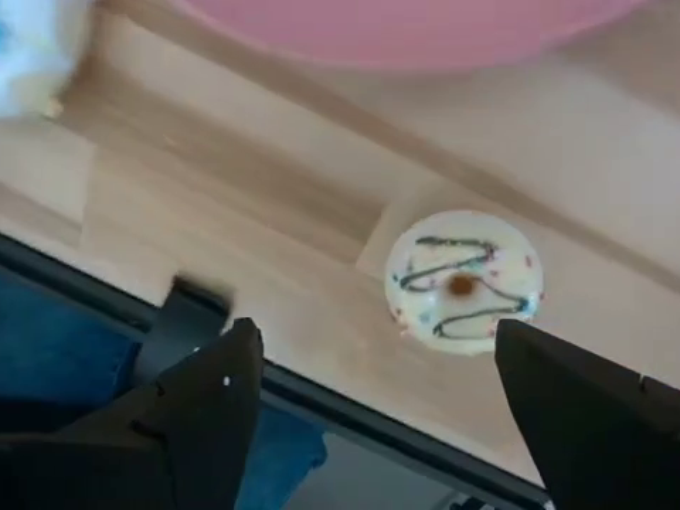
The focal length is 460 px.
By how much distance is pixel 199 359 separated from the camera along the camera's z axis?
84 millimetres

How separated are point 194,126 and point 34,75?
0.05 meters

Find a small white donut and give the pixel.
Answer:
(463, 282)

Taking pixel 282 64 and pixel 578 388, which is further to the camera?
pixel 282 64

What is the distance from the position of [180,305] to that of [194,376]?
0.10 m

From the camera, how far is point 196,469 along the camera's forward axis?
68mm

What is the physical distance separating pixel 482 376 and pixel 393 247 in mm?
61

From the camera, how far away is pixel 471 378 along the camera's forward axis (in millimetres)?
170

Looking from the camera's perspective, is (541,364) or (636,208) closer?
(541,364)

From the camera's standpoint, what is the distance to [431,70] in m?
0.13

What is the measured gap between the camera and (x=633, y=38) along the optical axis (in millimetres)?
120

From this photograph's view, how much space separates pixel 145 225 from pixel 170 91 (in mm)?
48

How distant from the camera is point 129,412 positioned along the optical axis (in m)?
0.06

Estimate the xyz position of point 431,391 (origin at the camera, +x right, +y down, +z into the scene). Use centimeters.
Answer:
(3.5, 5.2, 17.5)

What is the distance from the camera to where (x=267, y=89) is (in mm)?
137

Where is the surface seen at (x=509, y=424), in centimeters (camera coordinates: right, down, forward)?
(6.5, 6.5, 17.6)

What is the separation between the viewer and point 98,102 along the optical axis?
0.15m

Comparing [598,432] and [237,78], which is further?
[237,78]
